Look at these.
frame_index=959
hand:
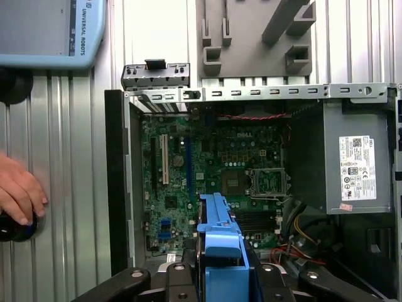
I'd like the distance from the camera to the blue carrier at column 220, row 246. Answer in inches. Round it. 5 inches
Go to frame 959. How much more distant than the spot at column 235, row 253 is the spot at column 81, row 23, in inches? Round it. 12 inches
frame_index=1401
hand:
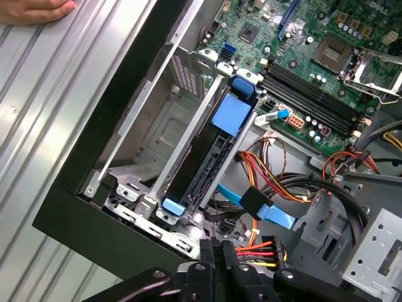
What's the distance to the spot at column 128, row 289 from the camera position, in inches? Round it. 3 inches
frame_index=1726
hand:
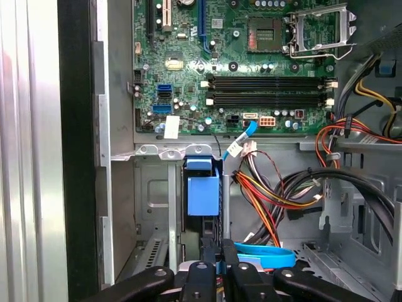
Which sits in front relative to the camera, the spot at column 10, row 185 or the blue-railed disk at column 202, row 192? The blue-railed disk at column 202, row 192
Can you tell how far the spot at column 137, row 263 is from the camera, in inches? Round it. 10 inches
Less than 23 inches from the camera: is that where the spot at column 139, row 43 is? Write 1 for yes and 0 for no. 1
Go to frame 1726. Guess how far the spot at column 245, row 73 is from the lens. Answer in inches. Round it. 12 inches
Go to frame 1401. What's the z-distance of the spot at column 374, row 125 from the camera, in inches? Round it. 13 inches
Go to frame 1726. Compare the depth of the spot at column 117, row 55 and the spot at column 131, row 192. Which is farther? The spot at column 131, row 192
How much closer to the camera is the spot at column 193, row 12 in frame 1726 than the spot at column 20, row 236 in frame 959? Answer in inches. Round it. 5 inches
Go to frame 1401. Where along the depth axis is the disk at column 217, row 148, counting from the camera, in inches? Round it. 8 inches
